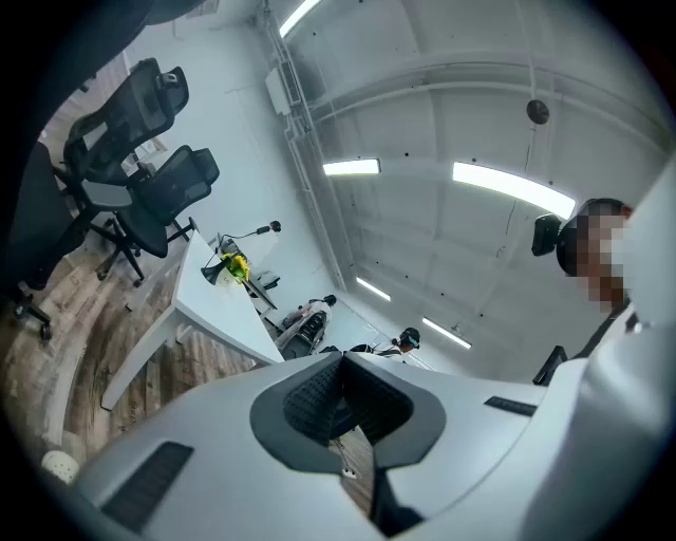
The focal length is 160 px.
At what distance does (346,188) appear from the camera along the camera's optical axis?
12.543 feet

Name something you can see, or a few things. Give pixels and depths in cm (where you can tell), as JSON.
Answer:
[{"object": "table", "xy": [212, 312], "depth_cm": 46.4}, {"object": "flowers", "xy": [235, 265]}]

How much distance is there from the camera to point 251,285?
1999 millimetres

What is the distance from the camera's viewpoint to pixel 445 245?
286.9 cm

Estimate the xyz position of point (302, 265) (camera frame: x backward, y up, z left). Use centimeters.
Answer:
(-472.4, 18.2, 113.6)

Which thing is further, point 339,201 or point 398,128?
point 339,201

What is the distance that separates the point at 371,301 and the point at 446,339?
8.598ft

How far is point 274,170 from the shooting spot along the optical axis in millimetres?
3154

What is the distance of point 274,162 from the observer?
307.0 centimetres

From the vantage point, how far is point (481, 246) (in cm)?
228.1

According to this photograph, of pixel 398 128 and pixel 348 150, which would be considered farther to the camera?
pixel 348 150

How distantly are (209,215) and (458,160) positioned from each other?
455.3cm

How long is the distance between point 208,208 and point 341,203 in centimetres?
333.0

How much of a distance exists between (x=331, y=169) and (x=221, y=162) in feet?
7.422

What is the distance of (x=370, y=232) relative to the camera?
4.338m

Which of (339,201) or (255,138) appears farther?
(339,201)

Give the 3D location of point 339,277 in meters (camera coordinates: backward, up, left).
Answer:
(-5.268, -0.186, 0.024)

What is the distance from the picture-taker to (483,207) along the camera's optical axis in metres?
1.881
